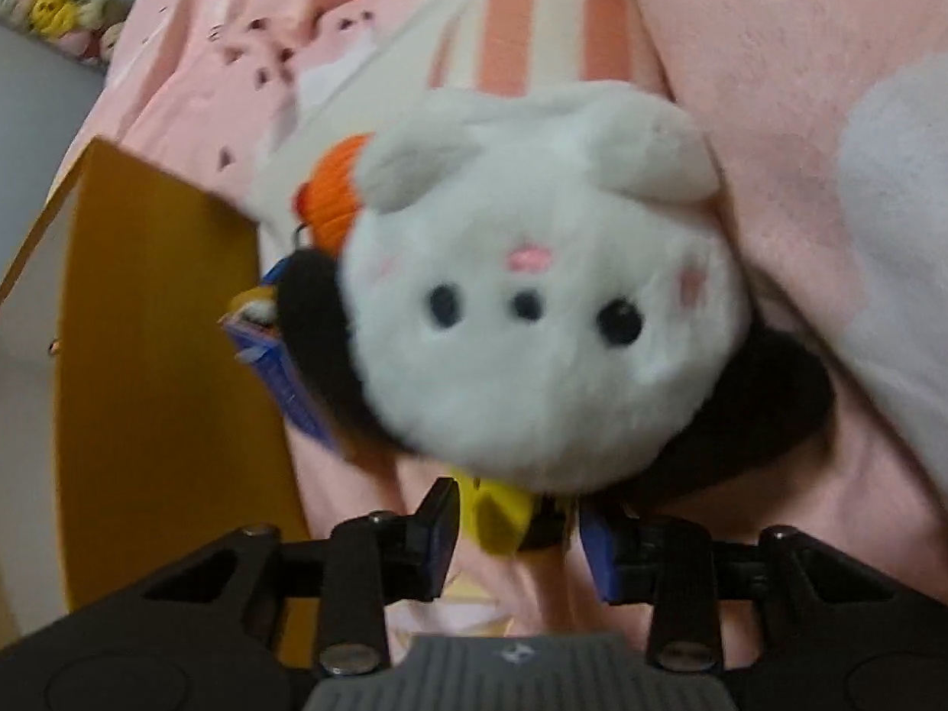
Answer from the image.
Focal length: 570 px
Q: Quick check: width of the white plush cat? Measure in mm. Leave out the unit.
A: 74
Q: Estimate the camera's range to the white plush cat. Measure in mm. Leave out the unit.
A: 84
